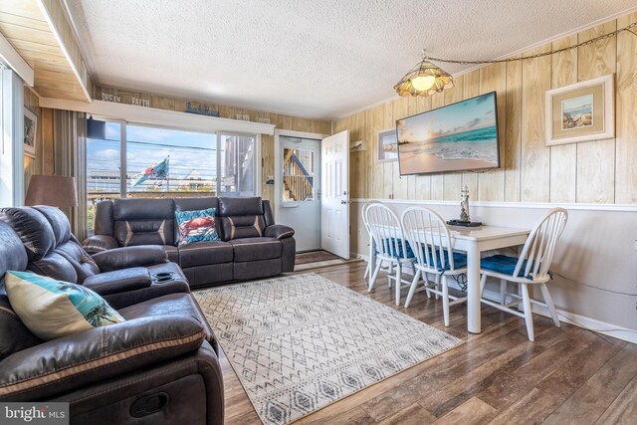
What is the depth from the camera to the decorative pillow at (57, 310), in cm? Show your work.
Edge pixels: (4, 287), (125, 320)
Actual span across the line of sight ≈ 39.0 cm
Span in the image = √((125 − 4)² + (320 − 287)²) = 125 px
Focal length ≈ 300 px
Depth = focal length × actual span / span in the image = 300 × 39.0 / 125 = 93.6 cm
